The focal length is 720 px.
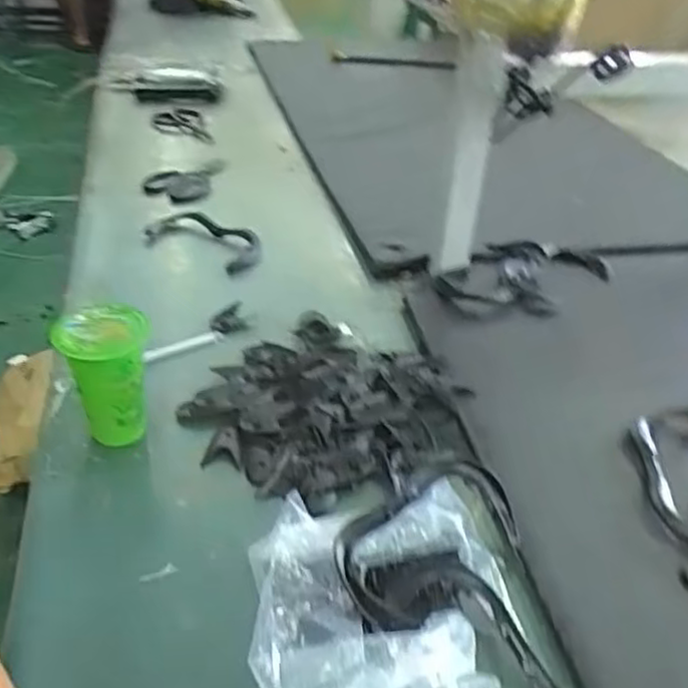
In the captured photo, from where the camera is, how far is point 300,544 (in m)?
0.62

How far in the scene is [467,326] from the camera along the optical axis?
37.22 inches

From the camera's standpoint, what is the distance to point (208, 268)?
102.4cm

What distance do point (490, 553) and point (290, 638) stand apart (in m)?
0.20

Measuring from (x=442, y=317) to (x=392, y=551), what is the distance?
410mm

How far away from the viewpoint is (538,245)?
1.05 m

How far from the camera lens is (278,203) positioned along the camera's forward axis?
4.017 feet

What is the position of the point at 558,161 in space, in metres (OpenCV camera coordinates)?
(0.282, -0.240, 0.959)

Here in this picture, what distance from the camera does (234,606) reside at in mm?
594

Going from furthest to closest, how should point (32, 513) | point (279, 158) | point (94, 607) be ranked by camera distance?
1. point (279, 158)
2. point (32, 513)
3. point (94, 607)

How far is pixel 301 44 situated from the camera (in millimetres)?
1779

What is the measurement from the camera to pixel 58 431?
725 mm

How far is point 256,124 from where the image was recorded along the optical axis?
1434 mm

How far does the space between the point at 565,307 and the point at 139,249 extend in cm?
59.9

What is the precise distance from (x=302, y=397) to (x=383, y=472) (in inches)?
4.80

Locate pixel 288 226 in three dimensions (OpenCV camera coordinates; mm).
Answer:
(-89, -189, 1162)

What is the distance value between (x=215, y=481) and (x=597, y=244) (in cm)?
67.8

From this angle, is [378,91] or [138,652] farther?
[378,91]

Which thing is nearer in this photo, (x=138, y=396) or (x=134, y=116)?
(x=138, y=396)

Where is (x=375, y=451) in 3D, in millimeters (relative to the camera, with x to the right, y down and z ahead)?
(33, 112, 743)

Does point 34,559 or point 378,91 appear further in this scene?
point 378,91

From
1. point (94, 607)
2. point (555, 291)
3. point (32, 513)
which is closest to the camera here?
point (94, 607)

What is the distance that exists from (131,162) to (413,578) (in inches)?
37.08
